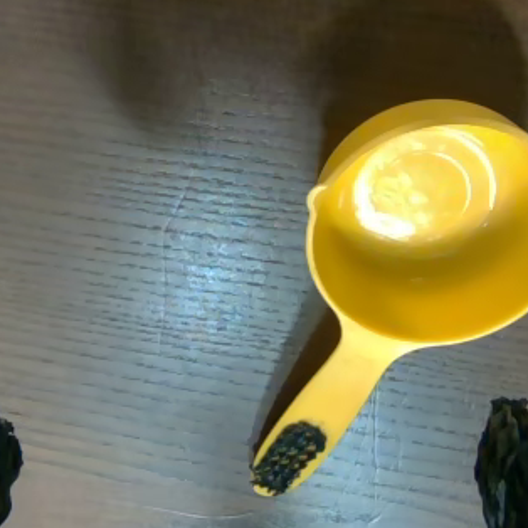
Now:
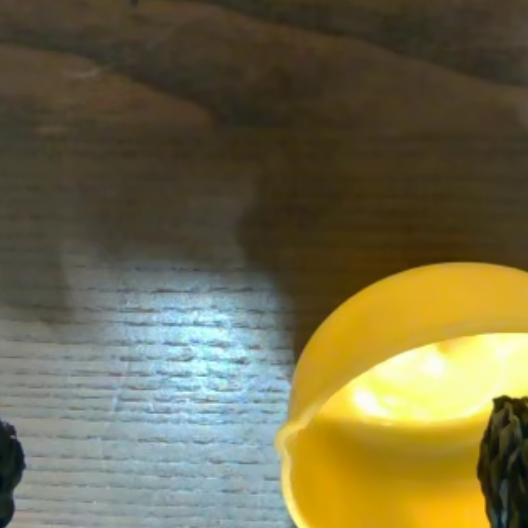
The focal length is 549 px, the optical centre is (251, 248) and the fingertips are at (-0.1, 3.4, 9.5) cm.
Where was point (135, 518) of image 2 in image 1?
[179, 300]
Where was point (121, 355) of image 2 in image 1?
[190, 163]
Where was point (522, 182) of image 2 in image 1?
[501, 60]
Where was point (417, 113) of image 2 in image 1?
out of view
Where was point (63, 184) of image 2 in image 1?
[169, 20]
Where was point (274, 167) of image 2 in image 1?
[324, 26]
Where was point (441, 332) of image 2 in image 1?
[424, 121]
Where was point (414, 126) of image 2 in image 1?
[428, 7]
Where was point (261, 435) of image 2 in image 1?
[285, 239]
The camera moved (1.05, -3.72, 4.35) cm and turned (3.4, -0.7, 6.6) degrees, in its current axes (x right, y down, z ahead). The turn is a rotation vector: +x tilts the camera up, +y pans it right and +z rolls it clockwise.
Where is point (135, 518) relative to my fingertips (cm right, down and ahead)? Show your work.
Match in image 1: (179, 300)
Lens distortion: small
Without the rotation = (179, 300) rotated by (-3.4, 0.7, -6.6) degrees = (194, 341)
Disparity in y = 341 - 518 = -177 px
Pixels from centre = 341 - 248 = 93 px
Depth = (focal length * move down - pixels from centre * move ahead) / disparity = (549 * (-3.72) - 93 * 4.35) / (-177) = (-2042.28 - 404.55) / (-177) = -2446.83 / (-177) = 13.8 cm
Right of the camera = (x - centre x) * depth / focal length = (135 - 251) * 13.8 / 549 = -2.9 cm
Down from the camera = (y - centre y) * depth / focal length = (518 - 248) * 13.8 / 549 = 6.8 cm
From the fingertips = (right, down, depth) - fingertips = (-2.9, 6.8, 13.8) - (-0.1, 3.4, 9.5) = (-2.8, 3.4, 4.3) cm
Between the fingers? no
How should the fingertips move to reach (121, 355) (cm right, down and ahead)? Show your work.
Match in image 1: (190, 163)
Lens distortion: small
Without the rotation = (190, 163) rotated by (-3.4, 0.7, -6.6) degrees = (190, 203)
Disparity in y = 203 - 355 = -152 px
Pixels from centre = 203 - 248 = -45 px
Depth = (focal length * move down - pixels from centre * move ahead) / disparity = (549 * (-3.72) - (-45) * 4.35) / (-152) = (-2042.28 - (-195.75)) / (-152) = -1846.53 / (-152) = 12.1 cm
Right of the camera = (x - centre x) * depth / focal length = (121 - 251) * 12.1 / 549 = -2.9 cm
Down from the camera = (y - centre y) * depth / focal length = (355 - 248) * 12.1 / 549 = 2.4 cm
From the fingertips = (right, down, depth) - fingertips = (-2.9, 2.4, 12.1) - (-0.1, 3.4, 9.5) = (-2.8, -1.0, 2.6) cm
Between the fingers? no
